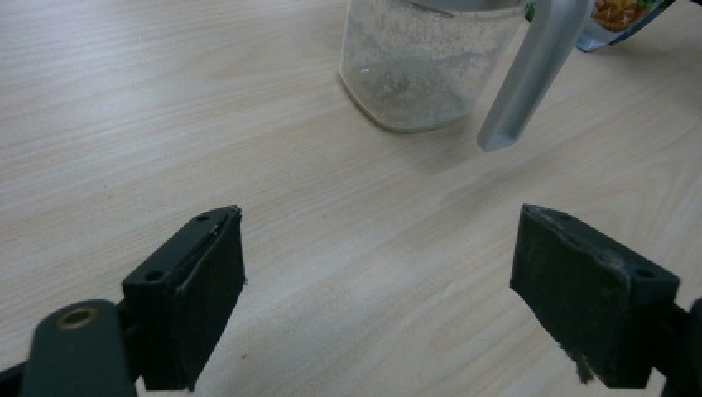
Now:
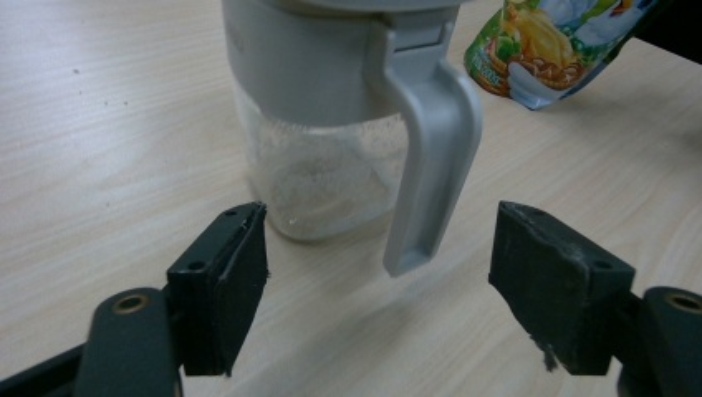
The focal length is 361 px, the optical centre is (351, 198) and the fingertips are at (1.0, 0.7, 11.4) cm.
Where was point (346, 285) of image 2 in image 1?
[435, 167]
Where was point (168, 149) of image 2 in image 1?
[266, 53]
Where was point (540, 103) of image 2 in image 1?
[593, 45]
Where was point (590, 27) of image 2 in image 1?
out of view
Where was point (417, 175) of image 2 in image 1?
[540, 41]
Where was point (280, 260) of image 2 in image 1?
[376, 145]
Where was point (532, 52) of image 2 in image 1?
out of view
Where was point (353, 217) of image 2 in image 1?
[435, 117]
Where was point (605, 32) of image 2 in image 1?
out of view
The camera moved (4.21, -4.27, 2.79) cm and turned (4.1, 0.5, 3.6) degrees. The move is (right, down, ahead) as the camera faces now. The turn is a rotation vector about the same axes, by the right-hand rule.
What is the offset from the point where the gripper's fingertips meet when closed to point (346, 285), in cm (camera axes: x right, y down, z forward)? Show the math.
In image 1: (435, 167)
Lens distortion: small
Corrected for the turn = (435, 167) rotated by (-4.1, -0.5, -3.6) degrees = (430, 188)
Disparity in y = 188 - 285 = -97 px
Pixels from centre = 188 - 198 = -10 px
Depth = (focal length * move down - pixels from centre * move ahead) / disparity = (361 * (-4.27) - (-10) * 2.79) / (-97) = (-1541.47 - (-27.9)) / (-97) = -1513.57 / (-97) = 15.6 cm
Right of the camera = (x - centre x) * depth / focal length = (346 - 351) * 15.6 / 361 = -0.2 cm
Down from the camera = (y - centre y) * depth / focal length = (285 - 198) * 15.6 / 361 = 3.8 cm
Offset = (right, down, depth) - fingertips = (-0.2, 3.8, 15.6) - (1.0, 0.7, 11.4) = (-1.2, 3.1, 4.2) cm
Would closing now pinch that exact spot? no
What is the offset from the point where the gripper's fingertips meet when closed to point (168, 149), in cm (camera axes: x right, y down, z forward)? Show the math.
In image 1: (266, 53)
Lens distortion: small
Corrected for the turn = (266, 53) rotated by (-4.1, -0.5, -3.6) degrees = (257, 87)
Disparity in x = 257 - 168 = 89 px
Pixels from centre = 257 - 351 = -94 px
Depth = (focal length * move right - pixels from centre * move ahead) / disparity = (361 * 4.21 - (-94) * 2.79) / 89 = (1519.81 - (-262.26)) / 89 = 1782.07 / 89 = 20.0 cm
Right of the camera = (x - centre x) * depth / focal length = (168 - 351) * 20.0 / 361 = -10.1 cm
Down from the camera = (y - centre y) * depth / focal length = (149 - 198) * 20.0 / 361 = -2.7 cm
Offset = (right, down, depth) - fingertips = (-10.1, -2.7, 20.0) - (1.0, 0.7, 11.4) = (-11.1, -3.4, 8.6) cm
Would closing now pinch that exact spot? no
